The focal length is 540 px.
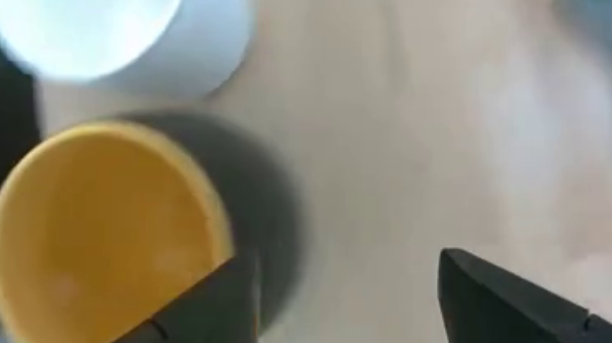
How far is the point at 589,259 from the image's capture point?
1.212 ft

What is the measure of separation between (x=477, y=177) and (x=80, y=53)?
0.286 m

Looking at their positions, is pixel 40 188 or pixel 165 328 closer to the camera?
pixel 165 328

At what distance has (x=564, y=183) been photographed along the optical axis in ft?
1.226

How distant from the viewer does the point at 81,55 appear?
0.638 ft

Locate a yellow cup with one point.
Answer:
(109, 248)

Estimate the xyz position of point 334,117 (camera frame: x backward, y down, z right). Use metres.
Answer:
(-0.261, -0.026, 0.014)

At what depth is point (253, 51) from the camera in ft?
0.884

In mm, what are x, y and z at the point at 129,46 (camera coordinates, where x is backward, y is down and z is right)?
(-193, -45, -64)

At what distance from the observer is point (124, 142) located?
17.6 centimetres

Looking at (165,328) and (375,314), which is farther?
(375,314)

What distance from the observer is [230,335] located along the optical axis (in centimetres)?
7.8

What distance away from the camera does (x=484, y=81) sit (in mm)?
387

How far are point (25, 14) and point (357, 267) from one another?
0.177m

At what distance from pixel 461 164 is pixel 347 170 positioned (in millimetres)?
160

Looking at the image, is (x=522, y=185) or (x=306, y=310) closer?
(x=306, y=310)

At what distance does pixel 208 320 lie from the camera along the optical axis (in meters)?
0.073

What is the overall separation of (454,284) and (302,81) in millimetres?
181
